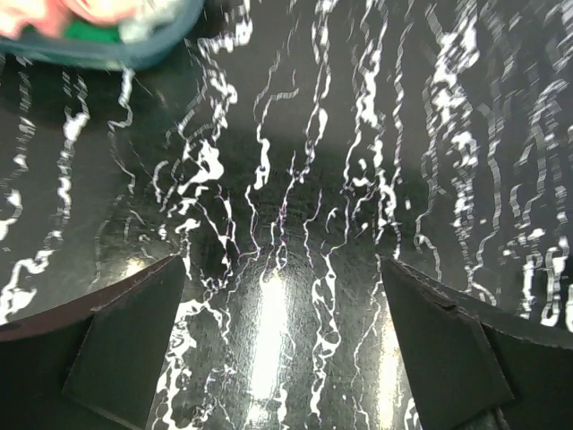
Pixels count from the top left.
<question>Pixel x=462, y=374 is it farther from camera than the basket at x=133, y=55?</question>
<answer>no</answer>
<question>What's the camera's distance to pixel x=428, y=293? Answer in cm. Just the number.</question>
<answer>10.2</answer>
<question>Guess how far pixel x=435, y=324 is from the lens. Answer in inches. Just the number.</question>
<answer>3.8</answer>
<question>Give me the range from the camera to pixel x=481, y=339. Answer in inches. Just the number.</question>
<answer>2.9</answer>
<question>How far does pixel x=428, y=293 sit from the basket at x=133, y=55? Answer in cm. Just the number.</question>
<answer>27.8</answer>
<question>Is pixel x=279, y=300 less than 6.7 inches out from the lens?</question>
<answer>no</answer>
